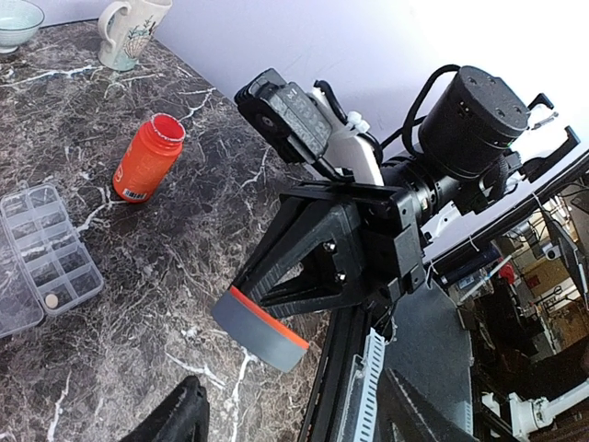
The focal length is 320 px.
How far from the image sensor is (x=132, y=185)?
1.051 feet

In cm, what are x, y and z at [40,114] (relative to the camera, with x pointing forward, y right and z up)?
(30.4, -31.8, 13.8)

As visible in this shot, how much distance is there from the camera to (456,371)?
2.022 ft

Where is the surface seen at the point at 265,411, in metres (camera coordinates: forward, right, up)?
(0.304, -0.023, -0.207)

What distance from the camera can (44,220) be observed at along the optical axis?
10.08 inches

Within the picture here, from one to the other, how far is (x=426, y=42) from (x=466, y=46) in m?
0.085

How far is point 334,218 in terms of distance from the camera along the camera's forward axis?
6.58 inches

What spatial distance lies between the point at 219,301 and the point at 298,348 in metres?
0.043

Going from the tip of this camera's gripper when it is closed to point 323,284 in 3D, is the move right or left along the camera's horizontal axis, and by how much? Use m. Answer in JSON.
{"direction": "right", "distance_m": 0.020}

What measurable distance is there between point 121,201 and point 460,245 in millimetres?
766

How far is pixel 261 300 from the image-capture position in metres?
0.173

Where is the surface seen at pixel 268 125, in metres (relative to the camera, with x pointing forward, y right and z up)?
(0.164, -0.010, 0.052)

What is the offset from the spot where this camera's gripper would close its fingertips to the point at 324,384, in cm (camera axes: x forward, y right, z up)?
(28.3, 4.7, -15.8)

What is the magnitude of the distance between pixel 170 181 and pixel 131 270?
0.481ft

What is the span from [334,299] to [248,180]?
36.7 centimetres

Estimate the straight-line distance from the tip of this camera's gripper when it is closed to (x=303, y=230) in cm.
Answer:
9.2

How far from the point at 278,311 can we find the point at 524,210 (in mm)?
756

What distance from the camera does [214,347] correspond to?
1.027 feet

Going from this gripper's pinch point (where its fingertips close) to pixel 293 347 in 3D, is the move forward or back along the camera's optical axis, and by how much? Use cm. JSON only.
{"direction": "forward", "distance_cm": 4.3}

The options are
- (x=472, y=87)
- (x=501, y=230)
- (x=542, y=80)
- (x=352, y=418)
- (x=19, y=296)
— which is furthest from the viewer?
(x=501, y=230)

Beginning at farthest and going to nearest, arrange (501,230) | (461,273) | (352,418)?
1. (461,273)
2. (501,230)
3. (352,418)

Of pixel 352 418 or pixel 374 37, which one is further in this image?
pixel 374 37

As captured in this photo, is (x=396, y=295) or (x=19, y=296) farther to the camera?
(x=19, y=296)

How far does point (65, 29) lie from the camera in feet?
1.340

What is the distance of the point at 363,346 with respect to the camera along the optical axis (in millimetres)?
465

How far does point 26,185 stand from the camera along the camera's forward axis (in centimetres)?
25.5
